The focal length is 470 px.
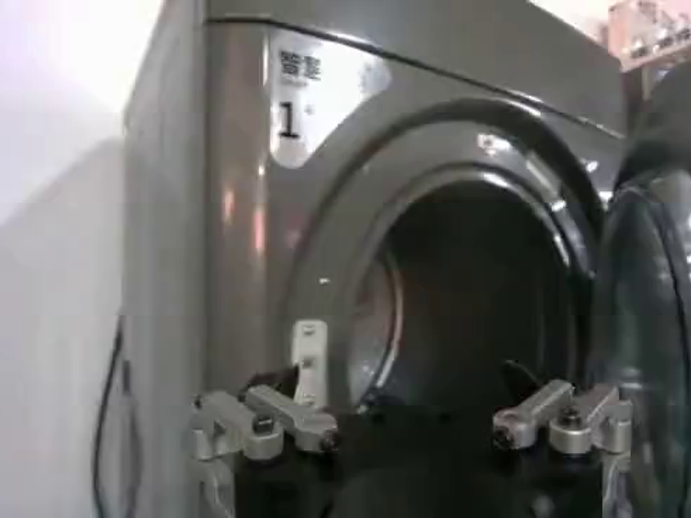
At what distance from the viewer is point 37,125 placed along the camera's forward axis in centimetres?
88.9

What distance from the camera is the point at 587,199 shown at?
2.068 feet

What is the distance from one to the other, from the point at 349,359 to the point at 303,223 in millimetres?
136

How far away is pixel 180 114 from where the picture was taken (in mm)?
466

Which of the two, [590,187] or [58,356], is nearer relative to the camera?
[590,187]

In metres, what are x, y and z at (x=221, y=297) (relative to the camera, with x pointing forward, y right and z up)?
(0.391, -0.101, -0.032)

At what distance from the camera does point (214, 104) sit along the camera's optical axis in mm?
403

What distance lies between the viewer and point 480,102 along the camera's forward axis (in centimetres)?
52.0

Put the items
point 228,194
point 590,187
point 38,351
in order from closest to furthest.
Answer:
point 228,194 < point 590,187 < point 38,351

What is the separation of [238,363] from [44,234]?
67.0 cm

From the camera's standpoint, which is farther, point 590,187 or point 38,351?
point 38,351

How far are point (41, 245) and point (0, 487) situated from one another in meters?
0.40

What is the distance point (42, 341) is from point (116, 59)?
0.57 meters

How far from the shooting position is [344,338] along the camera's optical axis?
1.447 feet

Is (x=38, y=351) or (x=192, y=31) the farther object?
(x=38, y=351)

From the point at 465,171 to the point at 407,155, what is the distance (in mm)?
89

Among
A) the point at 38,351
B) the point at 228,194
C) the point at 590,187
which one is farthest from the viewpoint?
the point at 38,351

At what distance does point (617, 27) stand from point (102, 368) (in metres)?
2.58

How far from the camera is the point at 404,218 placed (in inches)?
19.82

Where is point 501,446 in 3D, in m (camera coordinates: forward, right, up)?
(0.146, 0.051, -0.061)

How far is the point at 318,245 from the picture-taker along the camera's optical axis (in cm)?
42.7

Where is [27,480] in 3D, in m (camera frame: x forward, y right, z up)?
(0.818, -0.532, -0.373)

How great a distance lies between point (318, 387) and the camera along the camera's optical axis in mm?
421
